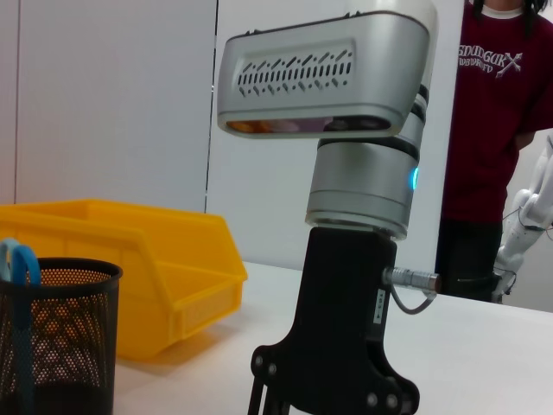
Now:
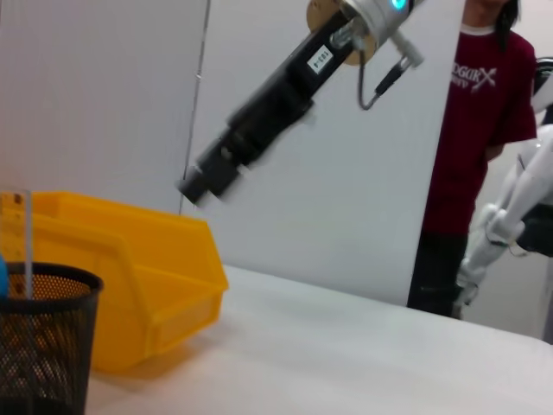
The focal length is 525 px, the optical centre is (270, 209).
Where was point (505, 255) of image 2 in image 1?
[541, 239]
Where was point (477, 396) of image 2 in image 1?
[496, 369]
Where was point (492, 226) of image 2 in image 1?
[525, 212]
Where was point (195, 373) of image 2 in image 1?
[219, 358]
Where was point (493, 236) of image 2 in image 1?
[527, 221]
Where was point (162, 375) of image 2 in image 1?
[188, 361]
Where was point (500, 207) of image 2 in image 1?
[533, 191]
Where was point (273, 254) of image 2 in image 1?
[296, 249]
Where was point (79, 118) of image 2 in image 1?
[101, 130]
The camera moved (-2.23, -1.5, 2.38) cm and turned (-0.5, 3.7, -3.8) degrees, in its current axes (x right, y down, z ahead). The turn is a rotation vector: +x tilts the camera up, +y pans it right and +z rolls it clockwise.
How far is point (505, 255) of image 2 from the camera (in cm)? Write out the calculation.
Same point in image 1: (541, 239)
Lens distortion: small
Without the rotation = (541, 239) rotated by (0.5, -3.7, 3.8) degrees = (497, 250)
Shift in x = 497 - 505 = -8 px, too small to triangulate
Depth ≈ 240.3 cm
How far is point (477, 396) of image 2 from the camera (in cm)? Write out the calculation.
Same point in image 1: (496, 369)
Lens distortion: small
Without the rotation = (496, 369) rotated by (0.5, -3.7, 3.8) degrees = (446, 373)
Shift in x = 446 - 477 = -31 px
Pixels from centre = 446 - 270 = 176 px
Depth = (focal length × move right - pixels from centre × move ahead) / shift = (525 × (-2.23) - 176 × 2.38) / (-31) = (-1170.75 - 418.88) / (-31) = -1589.63 / (-31) = 51.3 cm
